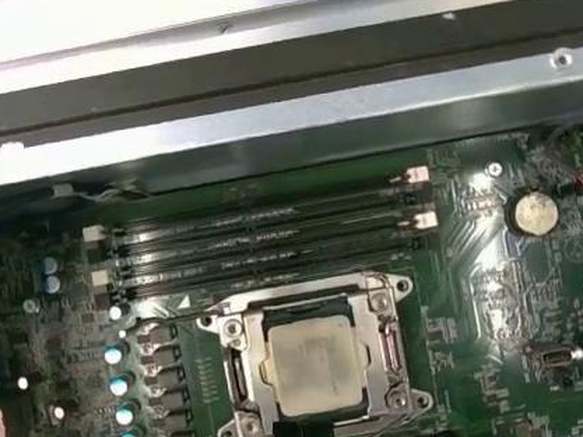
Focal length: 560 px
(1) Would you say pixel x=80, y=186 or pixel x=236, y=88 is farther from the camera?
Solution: Pixel x=80, y=186.
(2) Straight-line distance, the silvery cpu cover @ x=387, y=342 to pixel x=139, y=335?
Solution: 11.6 cm.
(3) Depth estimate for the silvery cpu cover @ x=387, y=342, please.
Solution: 25.6 cm.
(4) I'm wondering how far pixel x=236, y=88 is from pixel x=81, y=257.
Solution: 17.7 cm.
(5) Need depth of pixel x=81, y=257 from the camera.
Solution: 26.0 cm.
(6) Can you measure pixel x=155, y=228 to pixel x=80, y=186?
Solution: 4.4 cm.
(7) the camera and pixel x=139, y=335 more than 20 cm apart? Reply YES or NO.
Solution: YES.
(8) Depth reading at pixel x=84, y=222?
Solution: 26.1 cm.
